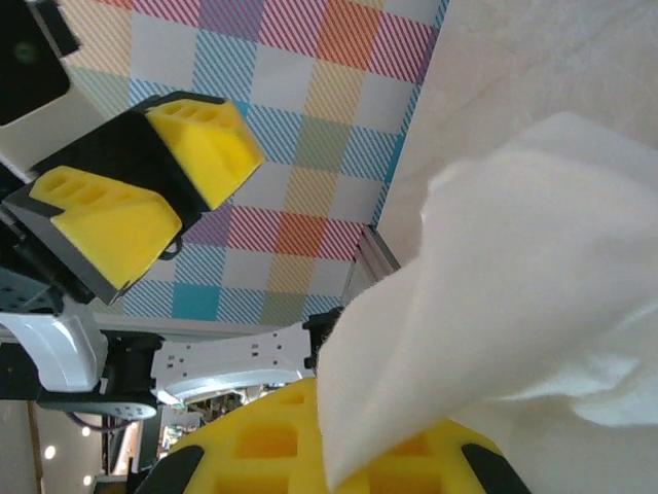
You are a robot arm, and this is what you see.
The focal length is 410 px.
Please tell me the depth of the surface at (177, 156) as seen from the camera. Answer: Somewhere near 20.2 cm.
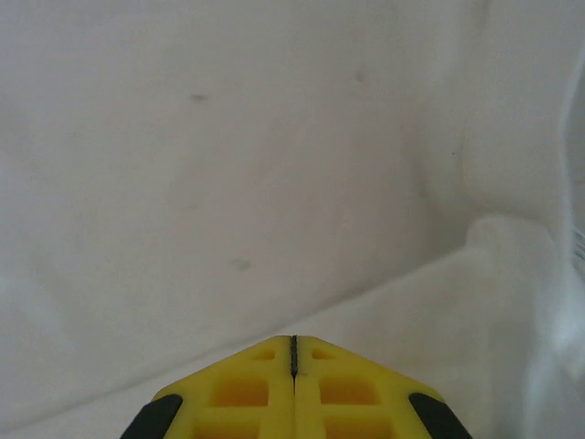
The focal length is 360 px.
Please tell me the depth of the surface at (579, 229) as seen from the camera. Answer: Somewhere near 10.2 cm.
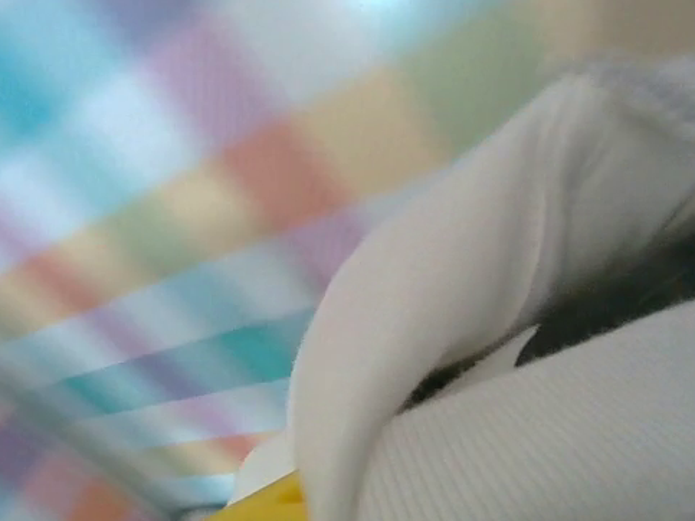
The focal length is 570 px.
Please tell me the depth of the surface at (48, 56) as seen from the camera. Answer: Somewhere near 44.1 cm.
